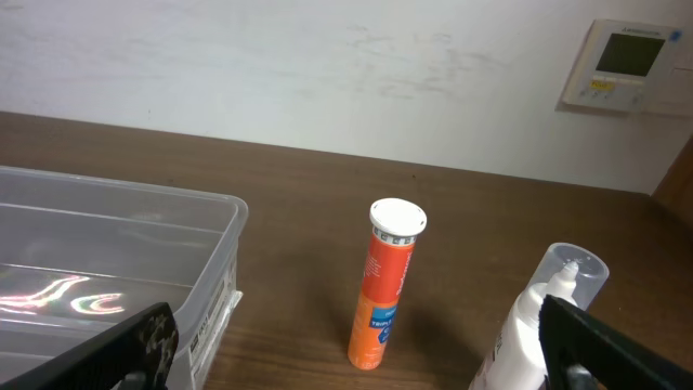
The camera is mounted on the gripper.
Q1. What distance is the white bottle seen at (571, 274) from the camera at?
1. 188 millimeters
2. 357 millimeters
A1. 1.

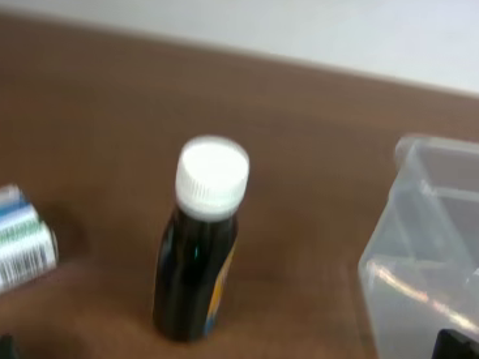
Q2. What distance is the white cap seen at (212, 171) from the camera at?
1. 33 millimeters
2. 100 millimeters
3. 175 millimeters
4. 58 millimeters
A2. 3.

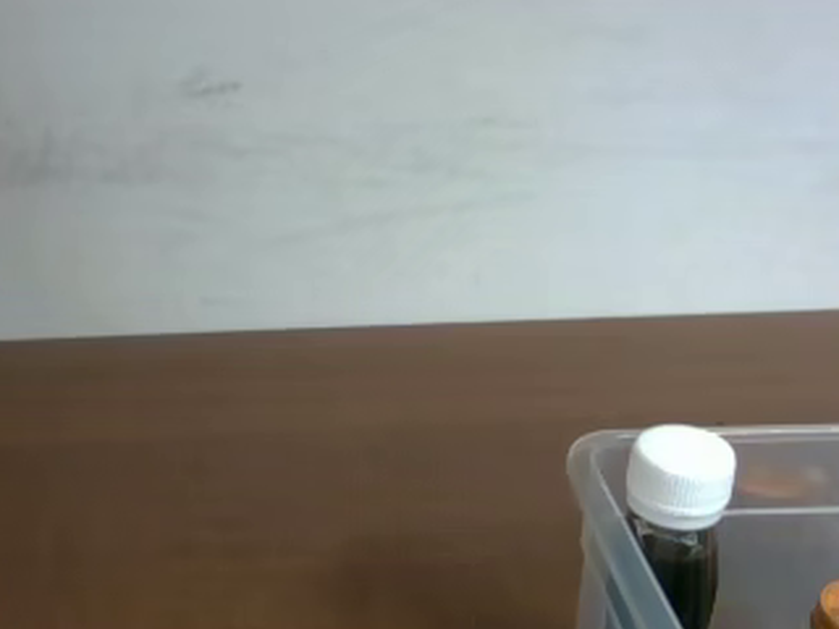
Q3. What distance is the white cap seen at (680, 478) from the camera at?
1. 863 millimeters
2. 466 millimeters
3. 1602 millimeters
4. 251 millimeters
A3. 4.

